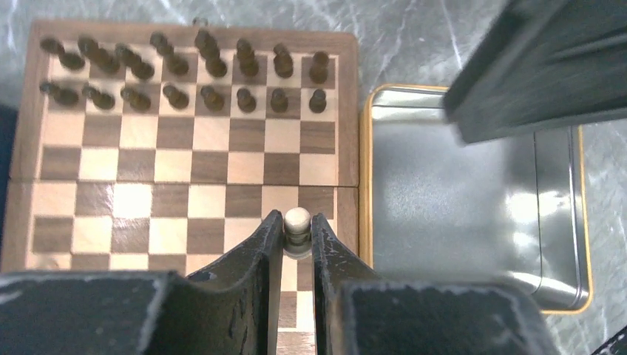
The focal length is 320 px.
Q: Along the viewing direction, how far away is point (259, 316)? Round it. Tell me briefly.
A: Seen from the camera, point (259, 316) lies at a depth of 7 cm.
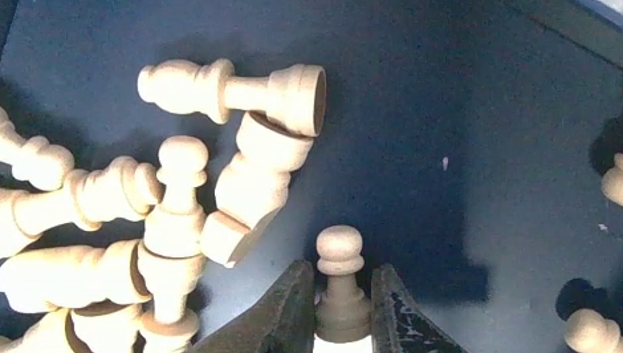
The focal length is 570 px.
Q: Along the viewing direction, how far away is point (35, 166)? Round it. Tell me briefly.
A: Seen from the camera, point (35, 166) lies at a depth of 14 cm.
